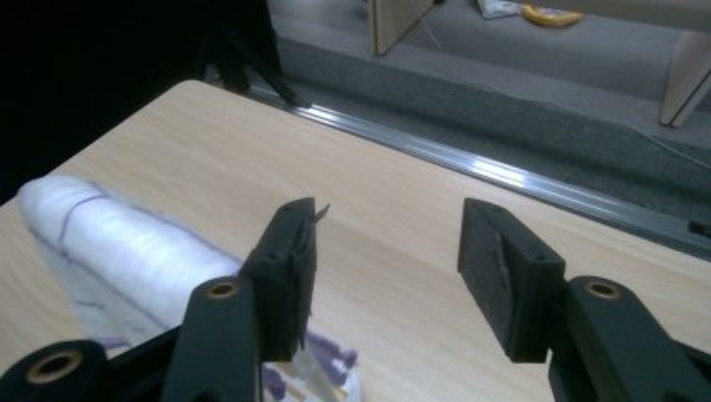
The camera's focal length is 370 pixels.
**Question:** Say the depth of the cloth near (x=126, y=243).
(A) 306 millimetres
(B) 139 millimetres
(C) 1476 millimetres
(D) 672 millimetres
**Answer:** (B)

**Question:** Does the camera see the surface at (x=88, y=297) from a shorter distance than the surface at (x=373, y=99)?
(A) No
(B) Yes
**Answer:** (B)

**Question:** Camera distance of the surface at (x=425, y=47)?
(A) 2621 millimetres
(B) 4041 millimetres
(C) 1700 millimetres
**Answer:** (C)

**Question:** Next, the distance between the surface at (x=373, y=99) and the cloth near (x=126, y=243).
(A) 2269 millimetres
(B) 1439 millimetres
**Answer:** (B)

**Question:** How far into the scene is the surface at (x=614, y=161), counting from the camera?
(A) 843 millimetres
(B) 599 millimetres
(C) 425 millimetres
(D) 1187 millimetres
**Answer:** (D)

